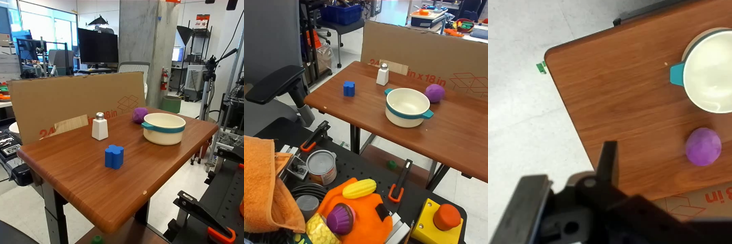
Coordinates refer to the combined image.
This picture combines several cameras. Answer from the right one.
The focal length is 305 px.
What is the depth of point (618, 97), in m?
0.539
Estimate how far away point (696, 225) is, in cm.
9.5
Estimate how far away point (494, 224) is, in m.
1.627
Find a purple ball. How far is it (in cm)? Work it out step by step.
Pixel: (704, 147)
Endpoints: (703, 127), (703, 166)
Span in pixels = 166 - 127 = 39 px
Physical span ≈ 6.8 cm
Depth = focal length × physical span / span in pixels = 305 × 6.8 / 39 = 53.2 cm
